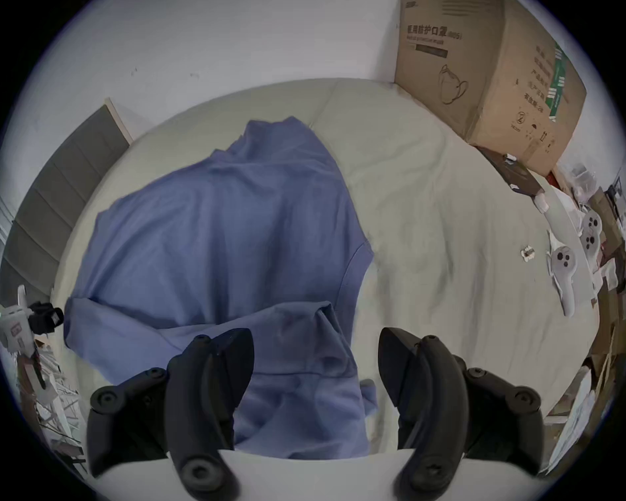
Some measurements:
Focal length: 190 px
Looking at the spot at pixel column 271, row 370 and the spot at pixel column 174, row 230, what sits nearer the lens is the spot at pixel column 271, row 370.
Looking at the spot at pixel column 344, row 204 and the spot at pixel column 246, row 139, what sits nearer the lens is the spot at pixel column 344, row 204.
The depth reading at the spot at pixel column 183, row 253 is 20.4 cm.
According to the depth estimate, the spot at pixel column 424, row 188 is 22.5 cm from the camera.
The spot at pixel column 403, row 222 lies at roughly 20.0 cm from the camera.
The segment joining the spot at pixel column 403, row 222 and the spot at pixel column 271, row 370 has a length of 21.4 cm.
